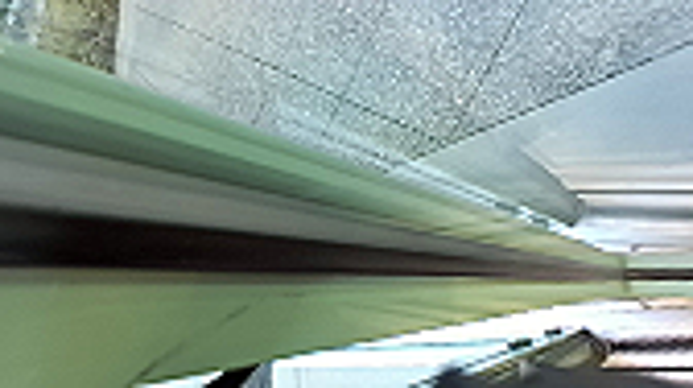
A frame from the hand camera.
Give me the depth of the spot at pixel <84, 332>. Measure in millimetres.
~107 millimetres
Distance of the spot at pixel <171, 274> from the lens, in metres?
~0.129 metres
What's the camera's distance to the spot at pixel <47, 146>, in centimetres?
~11.9 centimetres
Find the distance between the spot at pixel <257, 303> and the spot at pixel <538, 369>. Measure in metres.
~0.098 metres
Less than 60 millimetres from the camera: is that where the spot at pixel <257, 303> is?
no
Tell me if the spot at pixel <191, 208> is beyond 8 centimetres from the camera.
yes
